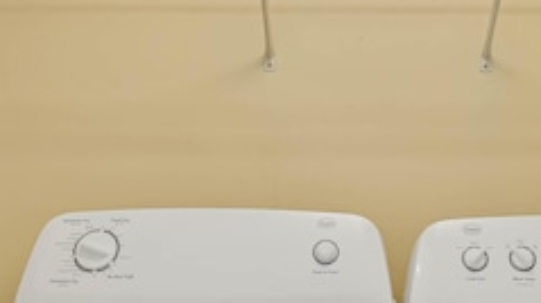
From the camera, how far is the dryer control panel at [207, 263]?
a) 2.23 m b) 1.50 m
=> b)
